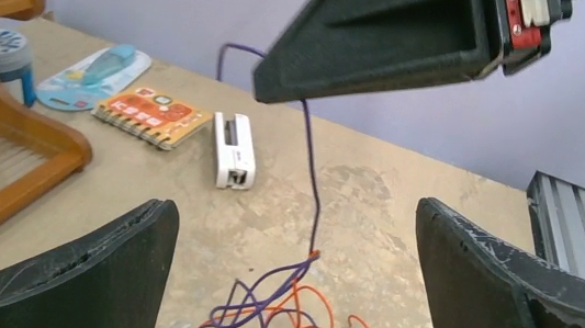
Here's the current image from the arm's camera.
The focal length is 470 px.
Measure the sideways offset of the small white stapler at (235, 161) from the jaws. Use inches.
Left: 2.9in
